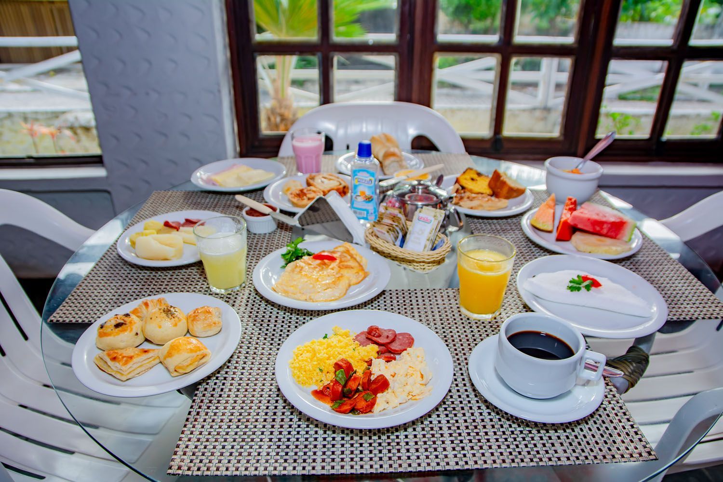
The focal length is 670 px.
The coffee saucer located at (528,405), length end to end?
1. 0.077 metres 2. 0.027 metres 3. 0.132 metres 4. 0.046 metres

3. 0.132 metres

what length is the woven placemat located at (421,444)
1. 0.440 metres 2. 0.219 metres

1. 0.440 metres

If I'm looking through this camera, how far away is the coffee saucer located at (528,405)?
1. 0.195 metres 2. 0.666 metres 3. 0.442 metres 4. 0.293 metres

2. 0.666 metres

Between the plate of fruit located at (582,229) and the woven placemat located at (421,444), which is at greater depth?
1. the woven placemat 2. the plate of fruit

2. the plate of fruit

